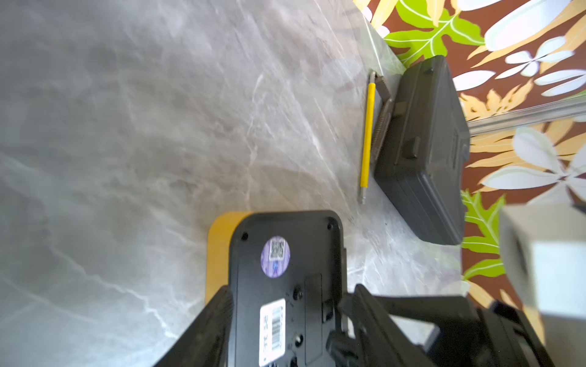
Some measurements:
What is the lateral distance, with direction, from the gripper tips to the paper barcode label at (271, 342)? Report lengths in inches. 0.5 inches left
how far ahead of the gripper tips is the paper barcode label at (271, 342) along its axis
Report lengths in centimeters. About 0.9 centimeters
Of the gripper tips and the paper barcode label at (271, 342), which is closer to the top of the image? The gripper tips
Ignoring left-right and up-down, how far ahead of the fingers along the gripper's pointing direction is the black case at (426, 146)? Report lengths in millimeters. About 182 millimeters
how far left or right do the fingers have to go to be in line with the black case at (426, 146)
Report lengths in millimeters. 166 millimeters right
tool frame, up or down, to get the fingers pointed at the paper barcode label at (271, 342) Down
